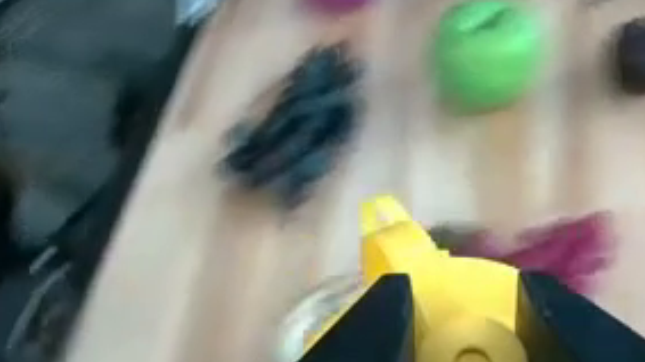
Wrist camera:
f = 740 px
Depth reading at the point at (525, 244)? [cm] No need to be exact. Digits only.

44

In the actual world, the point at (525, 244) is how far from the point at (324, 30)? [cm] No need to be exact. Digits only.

28

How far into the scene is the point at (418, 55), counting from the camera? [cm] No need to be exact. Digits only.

60

